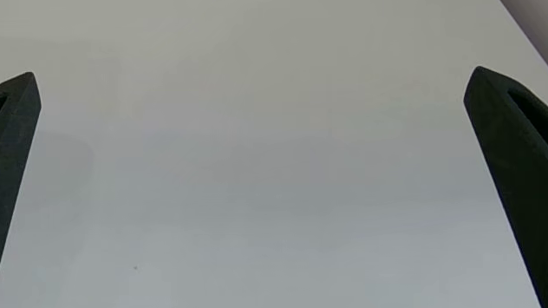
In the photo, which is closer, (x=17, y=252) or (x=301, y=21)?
(x=17, y=252)

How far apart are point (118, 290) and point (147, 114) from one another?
6.36 inches

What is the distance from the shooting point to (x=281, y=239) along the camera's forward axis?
0.382 metres

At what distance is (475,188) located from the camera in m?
0.442

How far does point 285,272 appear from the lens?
364mm

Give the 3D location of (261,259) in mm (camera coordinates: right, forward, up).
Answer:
(-9, 368, -67)

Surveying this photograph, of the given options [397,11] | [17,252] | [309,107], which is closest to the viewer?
[17,252]

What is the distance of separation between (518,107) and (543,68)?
0.494 meters

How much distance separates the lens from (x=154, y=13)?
55.7 centimetres

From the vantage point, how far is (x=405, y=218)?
41.3 centimetres

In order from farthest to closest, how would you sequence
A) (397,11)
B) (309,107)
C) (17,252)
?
(397,11)
(309,107)
(17,252)

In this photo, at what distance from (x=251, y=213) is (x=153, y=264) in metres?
0.078

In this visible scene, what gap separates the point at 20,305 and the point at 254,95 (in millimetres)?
259

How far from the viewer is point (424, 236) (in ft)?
1.321

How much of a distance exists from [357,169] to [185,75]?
16.8cm

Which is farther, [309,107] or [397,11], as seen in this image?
[397,11]

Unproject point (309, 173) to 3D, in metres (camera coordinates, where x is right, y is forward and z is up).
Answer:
(0.023, 0.428, -0.015)

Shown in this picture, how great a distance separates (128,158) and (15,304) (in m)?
0.138

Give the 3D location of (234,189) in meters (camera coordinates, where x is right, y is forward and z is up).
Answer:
(-0.030, 0.407, -0.025)

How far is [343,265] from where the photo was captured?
1.231 feet

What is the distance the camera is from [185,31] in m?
0.539

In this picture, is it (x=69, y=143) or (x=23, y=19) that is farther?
(x=23, y=19)

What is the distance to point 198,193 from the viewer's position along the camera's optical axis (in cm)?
39.8
